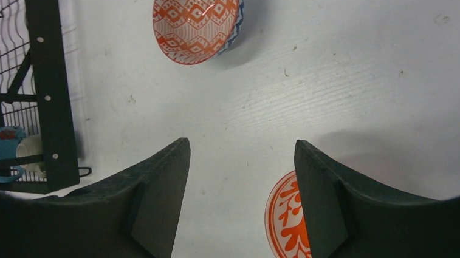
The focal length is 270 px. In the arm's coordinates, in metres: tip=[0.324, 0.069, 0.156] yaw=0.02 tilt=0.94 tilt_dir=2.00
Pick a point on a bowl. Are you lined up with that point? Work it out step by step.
Bowl: at (197, 11)
Going straight down, the gripper lands at: (311, 124)
Gap right in the image ≈ -0.140 m
Gap up in the image ≈ 0.137 m
Image right, in the arm's axes = (cos(yaw), sin(yaw)) = (cos(0.02), sin(0.02)) = (1.000, 0.020)
Image up, in the arm's axes = (-sin(yaw), cos(yaw)) = (-0.020, 1.000)
Move = gap right × image right + gap up × image up = -0.140 × (1.000, 0.020) + 0.137 × (-0.020, 1.000) = (-0.143, 0.134) m
New position = tip + move = (0.324, 0.069) + (-0.143, 0.134) = (0.181, 0.203) m
Length of the move = √((-0.143)² + 0.134²) = 0.196 m
Lined up (within 0.02 m)? 0.196 ≥ 0.02, so no
